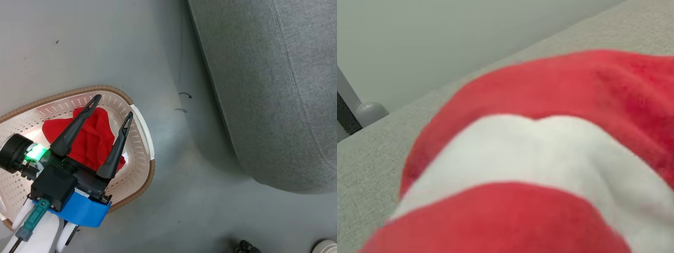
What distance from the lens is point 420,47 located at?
615mm

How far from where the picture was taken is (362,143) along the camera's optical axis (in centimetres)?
32.6

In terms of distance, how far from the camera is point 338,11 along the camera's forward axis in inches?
21.23

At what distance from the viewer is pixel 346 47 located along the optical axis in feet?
1.849

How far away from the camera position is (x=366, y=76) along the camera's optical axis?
23.44 inches

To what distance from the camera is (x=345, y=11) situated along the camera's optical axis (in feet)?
1.780

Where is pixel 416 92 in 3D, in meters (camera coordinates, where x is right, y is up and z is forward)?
(-0.140, 0.055, 0.644)

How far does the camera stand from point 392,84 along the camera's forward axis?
620 mm

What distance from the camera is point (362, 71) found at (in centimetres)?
59.0

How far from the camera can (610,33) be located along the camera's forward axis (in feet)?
1.129

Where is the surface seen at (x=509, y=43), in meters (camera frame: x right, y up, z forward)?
(0.008, 0.156, 0.691)

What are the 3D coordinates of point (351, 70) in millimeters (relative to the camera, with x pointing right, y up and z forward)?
(-212, 79, 581)
